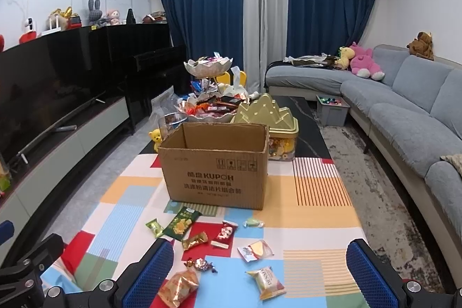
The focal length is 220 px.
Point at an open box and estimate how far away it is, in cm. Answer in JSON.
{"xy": [218, 166], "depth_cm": 42.3}
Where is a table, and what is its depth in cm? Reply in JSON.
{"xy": [312, 215], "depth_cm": 48.3}
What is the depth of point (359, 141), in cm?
164.1
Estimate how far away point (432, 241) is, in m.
0.81
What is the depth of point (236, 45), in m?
2.35
